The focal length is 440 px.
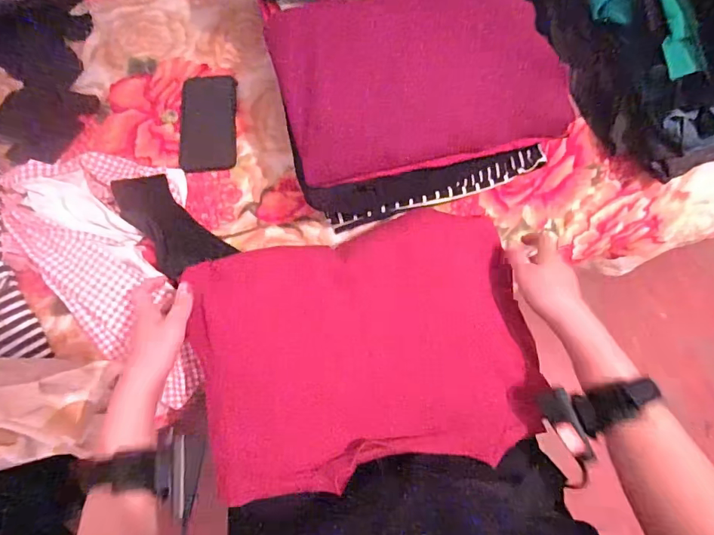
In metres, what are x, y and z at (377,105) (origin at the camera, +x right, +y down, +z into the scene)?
(0.025, -0.192, 0.514)

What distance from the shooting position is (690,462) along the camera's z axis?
0.357 m

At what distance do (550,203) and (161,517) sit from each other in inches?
23.28

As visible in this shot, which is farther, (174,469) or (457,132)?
(457,132)

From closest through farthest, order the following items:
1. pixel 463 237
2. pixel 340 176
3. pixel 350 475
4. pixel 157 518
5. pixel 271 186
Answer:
pixel 157 518, pixel 350 475, pixel 340 176, pixel 463 237, pixel 271 186

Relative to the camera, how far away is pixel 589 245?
66.6cm

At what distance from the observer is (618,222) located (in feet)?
2.140

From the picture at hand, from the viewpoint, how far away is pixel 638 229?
0.665m

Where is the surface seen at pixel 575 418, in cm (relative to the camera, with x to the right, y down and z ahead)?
(20.6, 14.1, 42.5)

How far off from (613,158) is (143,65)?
731mm

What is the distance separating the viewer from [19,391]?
49.5cm

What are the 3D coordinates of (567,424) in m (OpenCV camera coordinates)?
(0.199, 0.148, 0.427)

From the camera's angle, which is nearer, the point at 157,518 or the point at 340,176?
the point at 157,518

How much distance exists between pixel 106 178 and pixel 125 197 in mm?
46

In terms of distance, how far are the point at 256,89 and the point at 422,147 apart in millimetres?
308

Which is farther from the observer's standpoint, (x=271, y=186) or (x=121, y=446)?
(x=271, y=186)

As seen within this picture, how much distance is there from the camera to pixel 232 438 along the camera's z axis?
1.461 ft

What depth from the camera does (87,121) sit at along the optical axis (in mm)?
651

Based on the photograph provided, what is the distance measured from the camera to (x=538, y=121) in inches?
19.52

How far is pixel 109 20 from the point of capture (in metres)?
0.724

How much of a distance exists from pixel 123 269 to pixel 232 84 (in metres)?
0.330

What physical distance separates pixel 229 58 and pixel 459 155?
16.68 inches

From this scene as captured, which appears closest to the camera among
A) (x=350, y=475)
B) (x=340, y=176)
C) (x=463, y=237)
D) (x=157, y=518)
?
(x=157, y=518)
